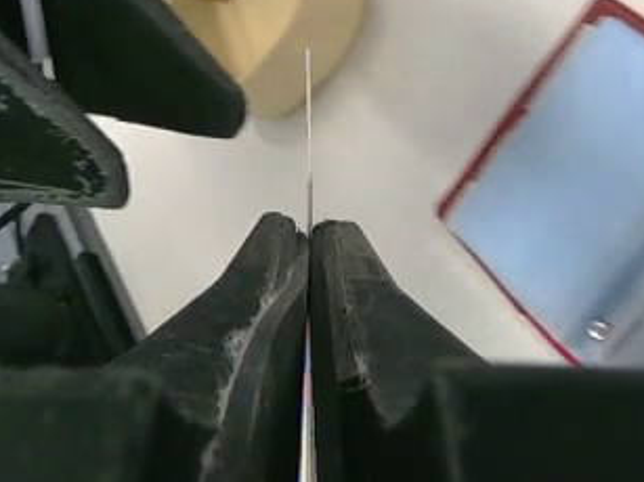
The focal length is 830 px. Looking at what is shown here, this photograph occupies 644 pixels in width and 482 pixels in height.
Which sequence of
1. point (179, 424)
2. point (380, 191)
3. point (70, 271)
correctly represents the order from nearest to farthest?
point (179, 424) < point (380, 191) < point (70, 271)

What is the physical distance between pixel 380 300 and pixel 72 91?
18.3 cm

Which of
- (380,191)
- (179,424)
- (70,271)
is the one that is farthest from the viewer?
(70,271)

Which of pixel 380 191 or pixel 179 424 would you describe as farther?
pixel 380 191

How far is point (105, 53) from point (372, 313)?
176 millimetres

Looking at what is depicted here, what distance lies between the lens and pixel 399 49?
35.8 centimetres

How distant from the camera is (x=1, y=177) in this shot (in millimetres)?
207

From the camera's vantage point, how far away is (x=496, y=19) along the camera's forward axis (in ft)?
1.051

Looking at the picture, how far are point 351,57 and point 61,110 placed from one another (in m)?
0.208

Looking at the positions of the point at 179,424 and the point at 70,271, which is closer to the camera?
the point at 179,424

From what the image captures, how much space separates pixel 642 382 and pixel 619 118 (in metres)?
0.251

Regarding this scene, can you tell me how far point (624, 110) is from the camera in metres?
0.265

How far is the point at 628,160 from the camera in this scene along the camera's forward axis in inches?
10.30

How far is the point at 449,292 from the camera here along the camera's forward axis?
1.046 ft

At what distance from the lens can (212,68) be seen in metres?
0.235

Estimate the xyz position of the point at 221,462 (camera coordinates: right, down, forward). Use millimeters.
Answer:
(-5, 12, 47)

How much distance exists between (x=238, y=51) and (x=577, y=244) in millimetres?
241

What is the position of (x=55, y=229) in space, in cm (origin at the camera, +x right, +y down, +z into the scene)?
(-18.1, -0.9, 56.2)

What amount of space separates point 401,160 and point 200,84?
0.437ft

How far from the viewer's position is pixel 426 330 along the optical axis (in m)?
0.092

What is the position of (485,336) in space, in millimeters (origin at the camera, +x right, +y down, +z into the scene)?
(59, 34, 304)

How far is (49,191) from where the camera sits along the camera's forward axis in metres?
0.203
